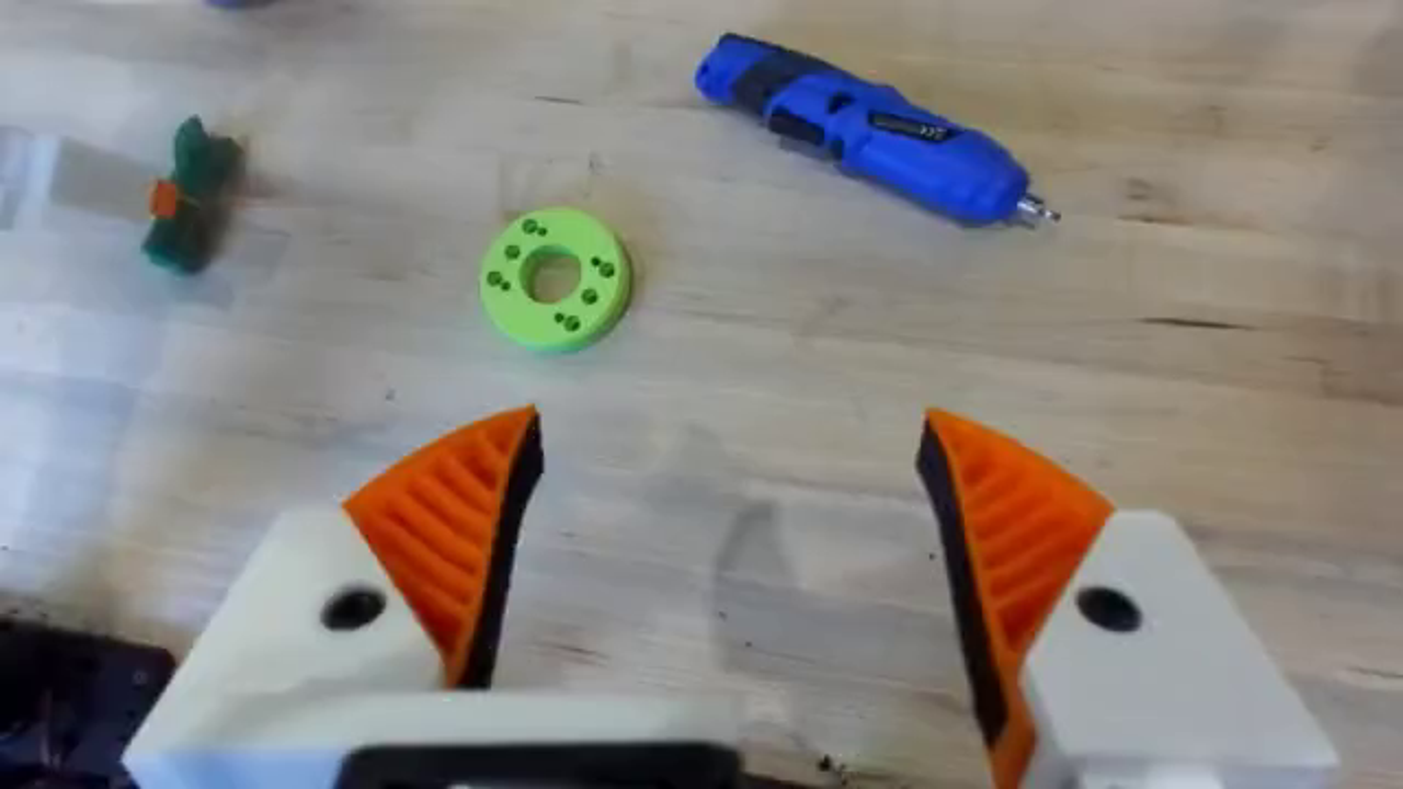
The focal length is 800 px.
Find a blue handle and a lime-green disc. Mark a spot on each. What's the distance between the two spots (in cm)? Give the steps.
Blue handle: at (893, 143), depth ≈ 45.8 cm
Lime-green disc: at (557, 327), depth ≈ 48.4 cm
Offset in the image plane ≈ 22.2 cm
Depth offset = 48.4 - 45.8 = 2.6 cm
Distance = √(offset in the image plane² + depth offset²) = √(22.2² + 2.6²) = 22.4 cm
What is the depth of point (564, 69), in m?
0.544
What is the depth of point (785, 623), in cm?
45.3
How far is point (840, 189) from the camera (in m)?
0.503
